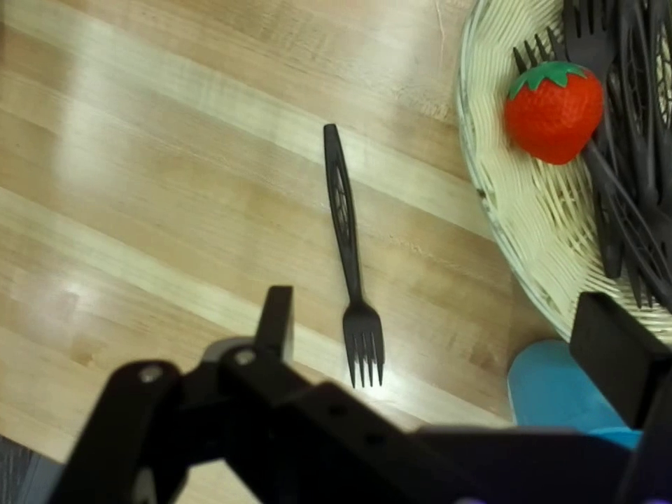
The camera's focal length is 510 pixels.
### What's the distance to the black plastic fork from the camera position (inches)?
13.3 inches

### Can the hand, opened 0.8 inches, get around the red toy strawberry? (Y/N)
N

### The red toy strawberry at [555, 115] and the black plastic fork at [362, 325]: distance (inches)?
6.7 inches

